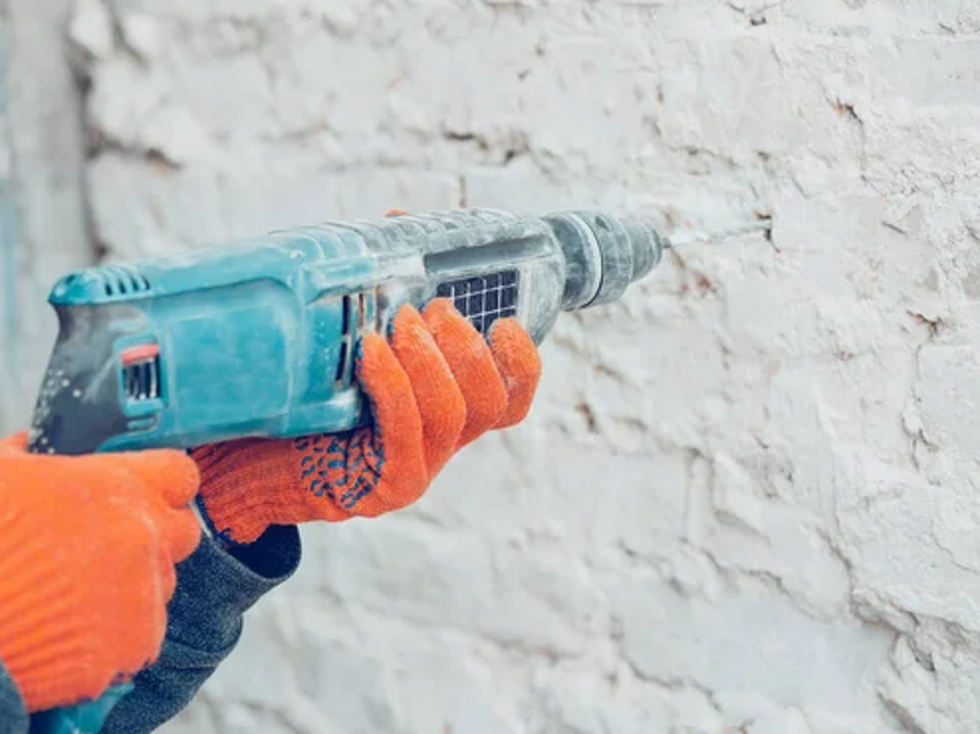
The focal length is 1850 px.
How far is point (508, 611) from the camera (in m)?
1.26
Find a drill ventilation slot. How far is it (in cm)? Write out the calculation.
Location: (350, 338)
Edges: (340, 387), (358, 294)
Size in pixels = √((358 − 340)² + (387 − 294)²) = 95 px
Real size ≈ 4.7 cm
Depth = focal length × real size ÷ size in pixels = 1850 × 4.7 ÷ 95 = 91.5 cm
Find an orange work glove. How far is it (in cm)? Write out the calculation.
Location: (399, 435)
Edges: (209, 522), (530, 340)
Size in pixels = √((530 − 209)² + (522 − 340)²) = 369 px
Real size ≈ 19.0 cm
Depth = focal length × real size ÷ size in pixels = 1850 × 19.0 ÷ 369 = 95.3 cm
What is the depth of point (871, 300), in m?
1.06
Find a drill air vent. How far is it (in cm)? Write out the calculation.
Location: (100, 286)
Edges: (52, 294), (147, 280)
Size in pixels = √((147 − 52)² + (294 − 280)²) = 96 px
Real size ≈ 4.5 cm
Depth = focal length × real size ÷ size in pixels = 1850 × 4.5 ÷ 96 = 86.7 cm
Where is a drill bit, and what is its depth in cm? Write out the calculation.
Location: (717, 235)
Edges: (663, 243), (772, 225)
Size in pixels = √((772 − 663)² + (243 − 225)²) = 110 px
Real size ≈ 6.4 cm
Depth = focal length × real size ÷ size in pixels = 1850 × 6.4 ÷ 110 = 107.6 cm
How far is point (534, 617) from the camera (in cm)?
124.6
